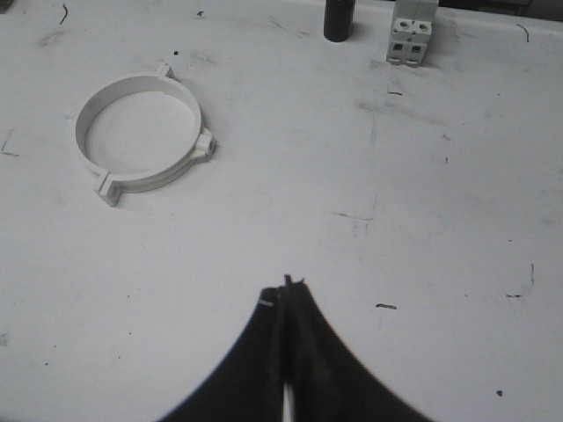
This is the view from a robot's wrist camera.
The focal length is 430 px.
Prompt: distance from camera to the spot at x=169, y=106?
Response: around 43.4 centimeters

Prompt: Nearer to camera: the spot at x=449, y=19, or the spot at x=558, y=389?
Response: the spot at x=558, y=389

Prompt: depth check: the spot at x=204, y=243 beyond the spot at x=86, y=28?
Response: no

